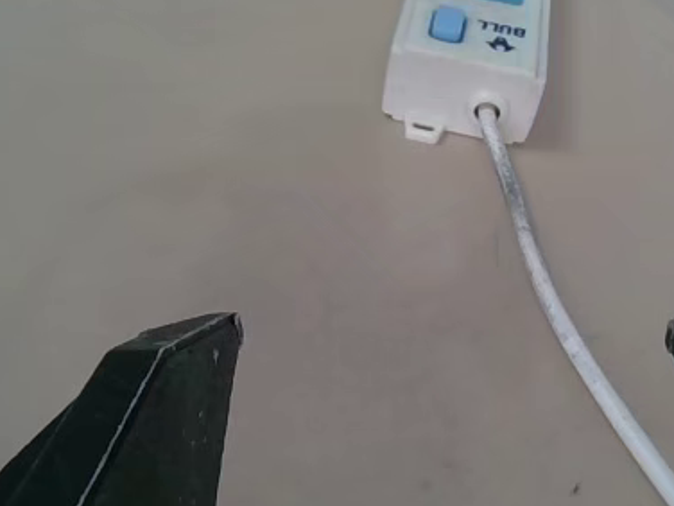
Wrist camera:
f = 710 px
1. Pixel (450,29) is how far from the camera, in cm? Number only.
26.3
2. Pixel (371,453) is how far from the camera, in cm? Number only.
20.2
3. Pixel (275,309) and pixel (581,216): which is further from the camera?
pixel (581,216)
4. am i right that pixel (36,467) is further from camera than pixel (468,497)
(yes/no)
No
